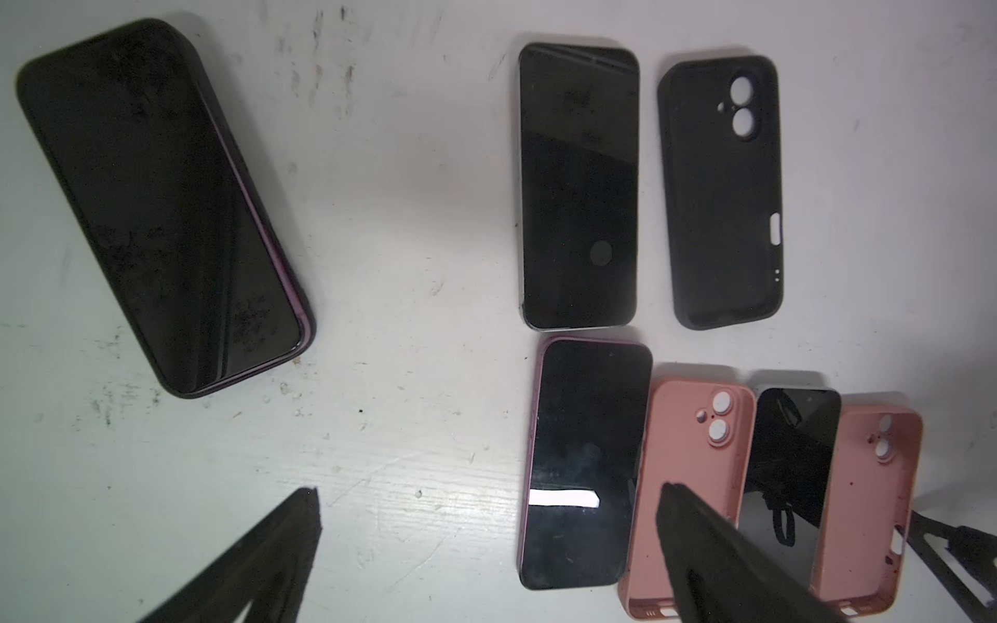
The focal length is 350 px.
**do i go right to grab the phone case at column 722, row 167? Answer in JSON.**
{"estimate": true}

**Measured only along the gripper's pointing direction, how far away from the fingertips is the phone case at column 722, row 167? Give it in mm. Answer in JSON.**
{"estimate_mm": 170}

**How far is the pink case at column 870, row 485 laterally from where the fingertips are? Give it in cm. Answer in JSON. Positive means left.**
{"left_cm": -28.6}

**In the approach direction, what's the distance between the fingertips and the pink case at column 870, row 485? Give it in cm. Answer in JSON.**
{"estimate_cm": 11.6}

